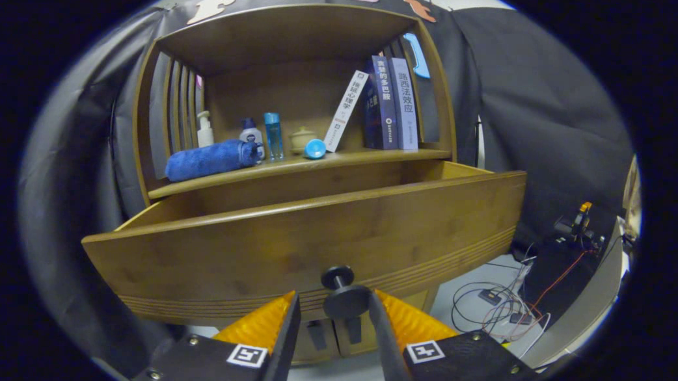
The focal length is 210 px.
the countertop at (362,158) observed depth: 0.320 m
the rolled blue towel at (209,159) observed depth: 0.310 m
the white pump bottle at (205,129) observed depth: 0.458 m
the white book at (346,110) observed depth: 0.466 m
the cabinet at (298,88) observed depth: 0.588 m
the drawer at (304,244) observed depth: 0.139 m
